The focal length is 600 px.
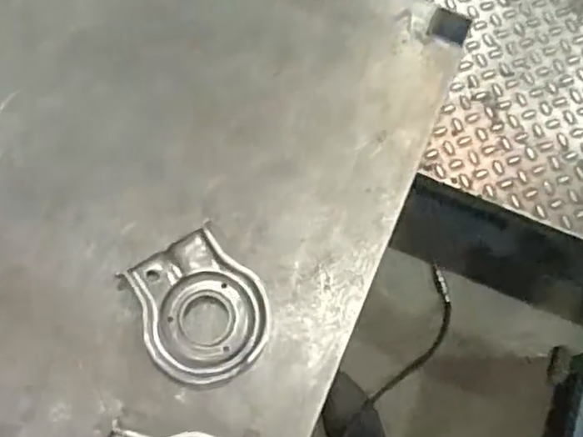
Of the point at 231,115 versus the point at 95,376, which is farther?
the point at 231,115

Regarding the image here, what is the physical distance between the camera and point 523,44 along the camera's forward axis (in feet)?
3.742

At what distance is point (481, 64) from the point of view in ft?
3.707

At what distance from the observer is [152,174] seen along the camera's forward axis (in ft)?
1.828

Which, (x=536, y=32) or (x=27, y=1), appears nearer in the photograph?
(x=27, y=1)

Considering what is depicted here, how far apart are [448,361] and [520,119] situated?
52.7cm

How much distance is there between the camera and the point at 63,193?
543mm

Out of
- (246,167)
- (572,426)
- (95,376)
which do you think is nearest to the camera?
(95,376)

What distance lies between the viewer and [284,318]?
51.9 centimetres

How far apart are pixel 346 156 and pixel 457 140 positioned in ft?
1.895

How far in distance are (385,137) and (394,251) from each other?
74.2cm

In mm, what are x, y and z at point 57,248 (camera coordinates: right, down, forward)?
(-206, 26, 529)

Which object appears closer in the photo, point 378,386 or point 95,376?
point 95,376

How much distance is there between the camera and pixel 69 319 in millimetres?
512

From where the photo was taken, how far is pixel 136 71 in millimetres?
580

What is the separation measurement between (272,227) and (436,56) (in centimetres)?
24.5

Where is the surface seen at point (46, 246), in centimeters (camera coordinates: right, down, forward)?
(-21.6, 2.5, 52.8)

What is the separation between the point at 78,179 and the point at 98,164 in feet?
0.074

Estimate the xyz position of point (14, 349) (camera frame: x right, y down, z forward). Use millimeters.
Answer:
(-231, 109, 499)

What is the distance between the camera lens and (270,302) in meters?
0.521

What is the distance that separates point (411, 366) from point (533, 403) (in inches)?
10.35

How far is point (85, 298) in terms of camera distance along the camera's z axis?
0.519 metres

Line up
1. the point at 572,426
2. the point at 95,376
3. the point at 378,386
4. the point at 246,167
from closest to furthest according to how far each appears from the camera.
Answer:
1. the point at 95,376
2. the point at 246,167
3. the point at 572,426
4. the point at 378,386
